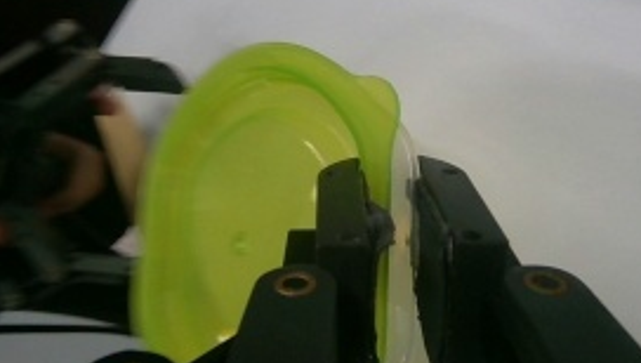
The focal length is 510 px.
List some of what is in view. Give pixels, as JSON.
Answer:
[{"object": "bowl", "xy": [248, 232]}]

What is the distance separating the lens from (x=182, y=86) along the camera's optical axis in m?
0.272

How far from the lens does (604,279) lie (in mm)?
132

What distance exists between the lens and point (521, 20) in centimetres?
17.5

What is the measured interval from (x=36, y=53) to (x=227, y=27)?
0.109 m

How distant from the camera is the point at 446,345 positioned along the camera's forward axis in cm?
7.8

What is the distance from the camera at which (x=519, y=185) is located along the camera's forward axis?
15.7 centimetres

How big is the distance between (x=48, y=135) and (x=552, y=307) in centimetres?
27.9

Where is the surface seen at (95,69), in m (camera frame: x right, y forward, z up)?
(-0.116, 0.269, 0.058)

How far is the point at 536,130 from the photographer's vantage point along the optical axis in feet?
0.520

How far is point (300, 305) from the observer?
0.067 m

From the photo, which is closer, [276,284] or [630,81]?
[276,284]

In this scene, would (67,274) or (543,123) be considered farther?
(67,274)

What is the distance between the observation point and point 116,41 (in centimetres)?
45.2

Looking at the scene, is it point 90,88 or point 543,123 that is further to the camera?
point 90,88

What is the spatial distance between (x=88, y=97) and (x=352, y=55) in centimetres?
14.5

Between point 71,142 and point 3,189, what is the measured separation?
49 mm

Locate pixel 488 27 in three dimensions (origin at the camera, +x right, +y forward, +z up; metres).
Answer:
(0.062, 0.183, 0.057)
